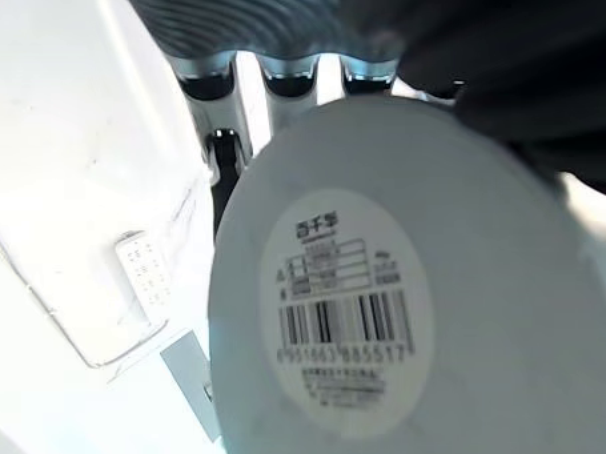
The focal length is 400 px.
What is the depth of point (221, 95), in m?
0.117
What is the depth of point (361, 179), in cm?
8.3
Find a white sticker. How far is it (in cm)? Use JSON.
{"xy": [345, 290], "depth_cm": 8.2}
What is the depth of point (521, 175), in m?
0.064
